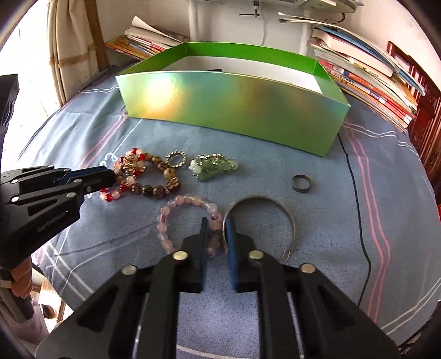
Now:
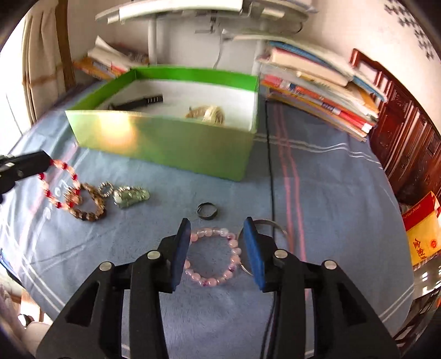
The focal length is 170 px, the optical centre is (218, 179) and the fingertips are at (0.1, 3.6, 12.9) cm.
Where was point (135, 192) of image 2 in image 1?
[220, 160]
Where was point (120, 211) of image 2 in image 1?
[199, 184]
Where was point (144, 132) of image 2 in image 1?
[223, 94]
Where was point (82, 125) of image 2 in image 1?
[138, 88]
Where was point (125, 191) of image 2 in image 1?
[207, 160]
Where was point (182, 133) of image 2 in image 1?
[272, 96]
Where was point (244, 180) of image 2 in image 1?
[326, 155]
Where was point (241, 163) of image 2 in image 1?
[331, 136]
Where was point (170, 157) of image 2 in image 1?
[253, 125]
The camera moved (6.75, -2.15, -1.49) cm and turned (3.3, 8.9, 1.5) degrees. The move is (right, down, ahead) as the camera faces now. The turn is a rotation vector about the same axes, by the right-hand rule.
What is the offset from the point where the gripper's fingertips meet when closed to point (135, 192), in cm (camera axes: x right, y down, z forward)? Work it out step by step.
In image 1: (220, 160)
Lens distortion: too large to triangulate
Estimated depth ≈ 17.0 cm
Right of the camera ≈ -9.0 cm
Down from the camera ≈ 1.4 cm
From the fingertips = (right, down, depth) − fingertips = (-9.0, 1.4, 17.0) − (0.1, 3.6, 12.9) = (-9.1, -2.2, 4.1) cm
Between the fingers? no
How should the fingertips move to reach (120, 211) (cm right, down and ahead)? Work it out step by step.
In image 1: (199, 184)
Lens distortion: too large to triangulate
Estimated depth ≈ 16.3 cm
Right of the camera ≈ -10.7 cm
Down from the camera ≈ 3.5 cm
From the fingertips = (right, down, depth) − fingertips = (-10.7, 3.5, 16.3) − (0.1, 3.6, 12.9) = (-10.8, -0.1, 3.4) cm
Between the fingers? no
